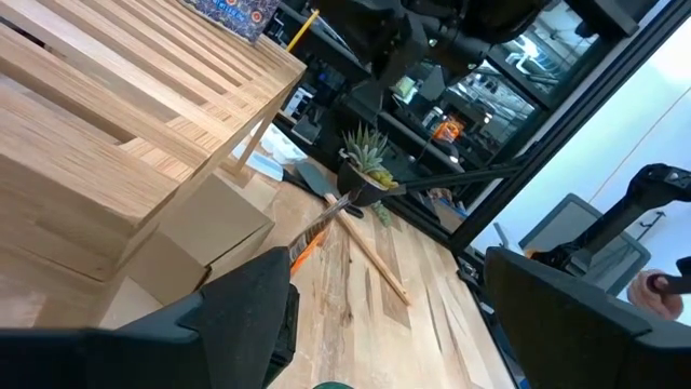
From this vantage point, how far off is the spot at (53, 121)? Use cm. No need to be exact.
About 8 cm.
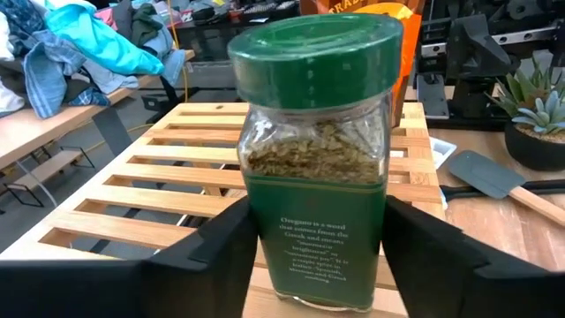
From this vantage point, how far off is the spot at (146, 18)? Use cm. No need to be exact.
About 122 cm.
